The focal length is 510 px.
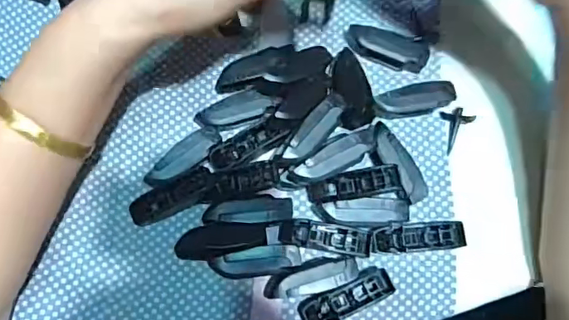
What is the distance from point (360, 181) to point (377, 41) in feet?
0.331

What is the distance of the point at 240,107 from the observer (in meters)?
0.333

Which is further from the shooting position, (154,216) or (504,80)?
(504,80)

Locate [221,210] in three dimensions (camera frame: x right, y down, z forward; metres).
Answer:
(-0.039, 0.031, 0.313)

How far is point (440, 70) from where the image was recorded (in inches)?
14.38

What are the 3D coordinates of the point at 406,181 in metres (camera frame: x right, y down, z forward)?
(0.076, 0.013, 0.329)

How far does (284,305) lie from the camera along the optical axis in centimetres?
31.8

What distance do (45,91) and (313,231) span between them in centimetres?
17.5

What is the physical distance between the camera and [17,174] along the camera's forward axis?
249mm

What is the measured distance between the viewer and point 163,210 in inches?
12.65

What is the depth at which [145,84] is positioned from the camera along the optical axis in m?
0.344

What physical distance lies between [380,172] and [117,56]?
0.172 metres

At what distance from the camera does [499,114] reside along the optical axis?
35.8 centimetres

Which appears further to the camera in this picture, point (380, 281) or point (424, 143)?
point (424, 143)

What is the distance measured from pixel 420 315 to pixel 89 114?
8.99 inches

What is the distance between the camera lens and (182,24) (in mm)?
227

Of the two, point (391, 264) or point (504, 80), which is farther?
point (504, 80)

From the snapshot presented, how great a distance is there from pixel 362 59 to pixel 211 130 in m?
0.117

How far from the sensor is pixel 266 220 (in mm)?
317

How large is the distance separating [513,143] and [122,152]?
0.846 feet

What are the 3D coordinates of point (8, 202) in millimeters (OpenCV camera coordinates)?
(-143, 22, 254)
